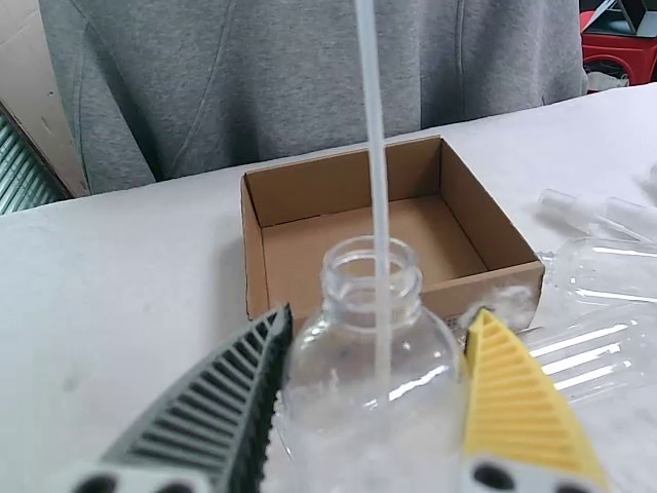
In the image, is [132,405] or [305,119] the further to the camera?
[305,119]

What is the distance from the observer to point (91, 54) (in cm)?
42.9

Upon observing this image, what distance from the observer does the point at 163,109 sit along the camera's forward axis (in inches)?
18.60

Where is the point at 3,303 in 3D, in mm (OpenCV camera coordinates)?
(-292, 50, 415)

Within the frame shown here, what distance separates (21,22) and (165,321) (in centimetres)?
118.6

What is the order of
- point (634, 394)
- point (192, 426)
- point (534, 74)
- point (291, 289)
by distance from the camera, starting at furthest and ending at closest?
point (534, 74) > point (291, 289) > point (634, 394) > point (192, 426)

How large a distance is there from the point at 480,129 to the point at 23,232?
0.513 m

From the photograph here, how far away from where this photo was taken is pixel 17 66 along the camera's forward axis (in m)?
1.189

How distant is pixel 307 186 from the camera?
1.303 ft

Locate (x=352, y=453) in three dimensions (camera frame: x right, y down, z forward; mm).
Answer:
(5, 51, 116)

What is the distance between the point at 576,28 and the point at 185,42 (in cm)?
43.0

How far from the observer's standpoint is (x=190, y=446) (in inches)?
3.32

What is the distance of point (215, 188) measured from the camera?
0.500 metres

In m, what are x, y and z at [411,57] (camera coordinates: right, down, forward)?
(0.080, -0.189, 0.463)

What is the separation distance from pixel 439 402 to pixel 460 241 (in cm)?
27.1

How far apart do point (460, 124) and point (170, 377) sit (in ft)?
1.359

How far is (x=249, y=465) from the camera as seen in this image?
9.1 centimetres

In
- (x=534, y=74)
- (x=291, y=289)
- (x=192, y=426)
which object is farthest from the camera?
(x=534, y=74)

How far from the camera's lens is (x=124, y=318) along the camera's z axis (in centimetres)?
37.0

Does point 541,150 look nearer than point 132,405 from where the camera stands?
No

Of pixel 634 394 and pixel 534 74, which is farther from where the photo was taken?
pixel 534 74

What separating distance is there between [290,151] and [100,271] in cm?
22.6

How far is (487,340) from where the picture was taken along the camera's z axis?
0.386 ft
